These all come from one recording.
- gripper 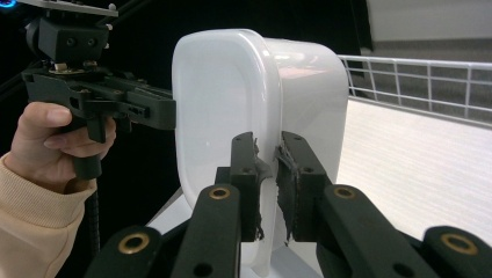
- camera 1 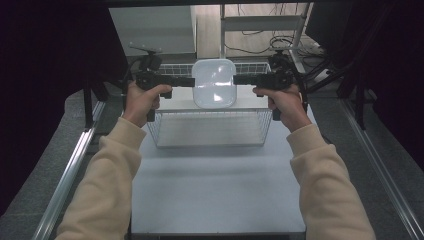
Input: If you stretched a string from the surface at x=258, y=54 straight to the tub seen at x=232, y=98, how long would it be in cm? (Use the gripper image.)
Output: 4.0 cm
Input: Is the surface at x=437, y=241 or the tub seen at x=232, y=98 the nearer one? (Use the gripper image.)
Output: The surface at x=437, y=241
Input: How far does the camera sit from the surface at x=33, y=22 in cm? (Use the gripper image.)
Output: 20.1 cm
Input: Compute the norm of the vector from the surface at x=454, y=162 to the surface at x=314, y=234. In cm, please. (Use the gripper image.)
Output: 41.2 cm
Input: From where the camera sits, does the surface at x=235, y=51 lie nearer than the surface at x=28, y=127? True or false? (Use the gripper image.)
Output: True
